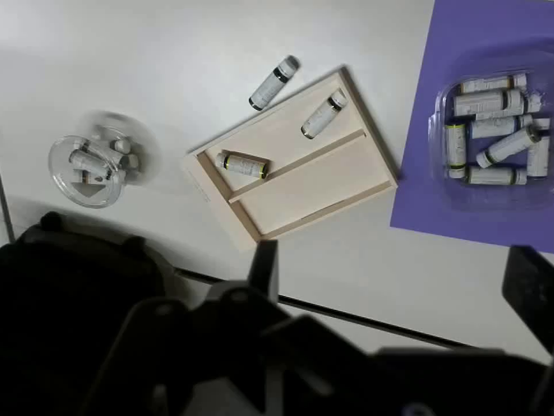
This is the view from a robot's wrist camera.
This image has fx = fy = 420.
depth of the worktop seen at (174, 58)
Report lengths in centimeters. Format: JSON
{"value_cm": 61.9}
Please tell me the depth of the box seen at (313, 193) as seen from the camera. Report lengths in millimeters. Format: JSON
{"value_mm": 654}
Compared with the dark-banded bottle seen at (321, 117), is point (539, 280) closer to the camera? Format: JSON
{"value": true}
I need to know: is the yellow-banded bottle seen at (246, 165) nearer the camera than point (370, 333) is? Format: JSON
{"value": true}
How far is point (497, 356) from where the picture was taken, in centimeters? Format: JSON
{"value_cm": 9.2}
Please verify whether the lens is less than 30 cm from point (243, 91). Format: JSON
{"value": false}
